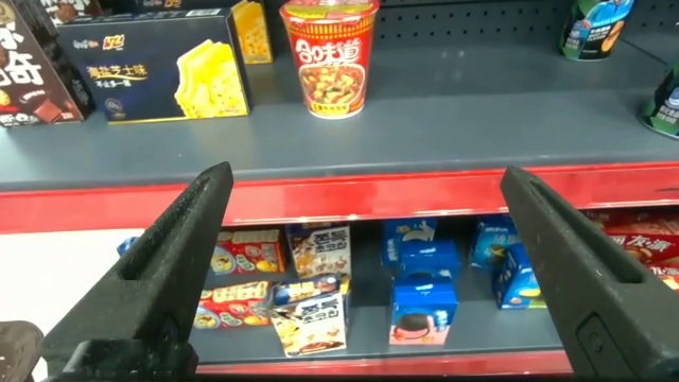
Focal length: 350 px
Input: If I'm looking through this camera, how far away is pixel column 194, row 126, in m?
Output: I'd estimate 0.375 m.
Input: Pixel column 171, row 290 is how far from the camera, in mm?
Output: I'd estimate 81 mm.
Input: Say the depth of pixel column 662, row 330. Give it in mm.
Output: It's roughly 66 mm from the lens.
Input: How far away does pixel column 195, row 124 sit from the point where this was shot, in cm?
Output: 37.8 cm from the camera.
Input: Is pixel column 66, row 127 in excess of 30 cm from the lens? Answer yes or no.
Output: yes
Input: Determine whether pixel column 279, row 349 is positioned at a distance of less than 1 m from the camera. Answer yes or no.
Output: yes
